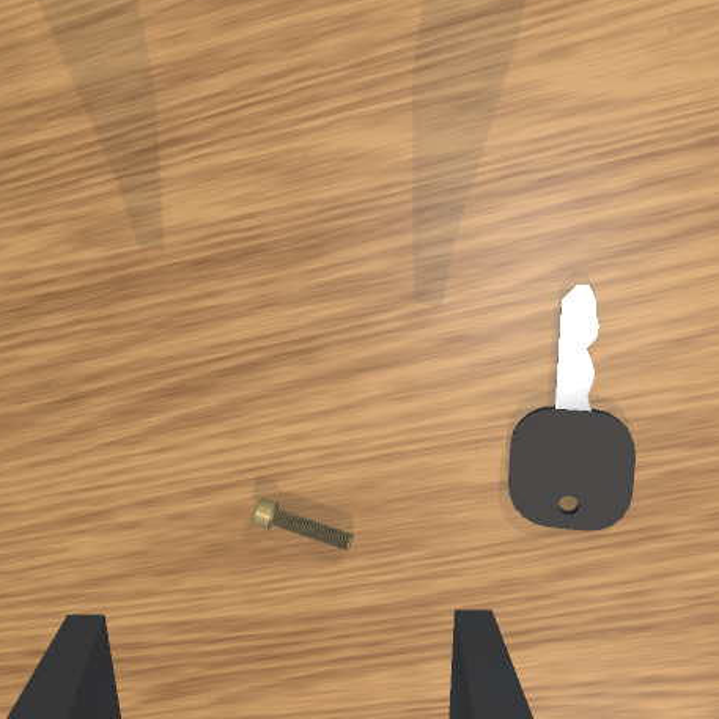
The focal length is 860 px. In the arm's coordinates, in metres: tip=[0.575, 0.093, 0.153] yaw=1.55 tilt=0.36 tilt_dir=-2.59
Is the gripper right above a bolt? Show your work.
Bolt: pixel (298, 524)
Spot straight below the gripper: (368, 523)
Offset right in the image: about -0.014 m
Offset up in the image: about 0.001 m
Image right, in the arm's axes = (cos(yaw), sin(yaw)) = (cos(1.55), sin(1.55)) = (0.021, 1.000)
Image up, in the arm's axes = (-sin(yaw), cos(yaw)) = (-1.000, 0.021)
Move = offset right * image right + offset up * image up = -0.014 * (0.021, 1.000) + 0.001 * (-1.000, 0.021) = (-0.001, -0.014) m
Goal = tip + move = (0.575, 0.093) + (-0.001, -0.014) = (0.574, 0.079) m
Length of the move = sqrt((-0.001)^2 + (-0.014)^2) = 0.014 m
Lined up (within 0.02 m)? 0.014 < 0.02, so yes
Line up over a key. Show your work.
Key: pixel (573, 439)
Spot straight below the gripper: (368, 523)
Offset right in the image: about 0.042 m
Offset up in the image: about 0.021 m
Image right, in the arm's axes = (cos(yaw), sin(yaw)) = (cos(1.55), sin(1.55)) = (0.021, 1.000)
Image up, in the arm's axes = (-sin(yaw), cos(yaw)) = (-1.000, 0.021)
Move = offset right * image right + offset up * image up = 0.042 * (0.021, 1.000) + 0.021 * (-1.000, 0.021) = (-0.020, 0.042) m
Goal = tip + move = (0.575, 0.093) + (-0.020, 0.042) = (0.555, 0.135) m
Length of the move = sqrt((-0.020)^2 + 0.042^2) = 0.047 m
Lined up already (within 0.02 m)? 0.047 >= 0.02, so no
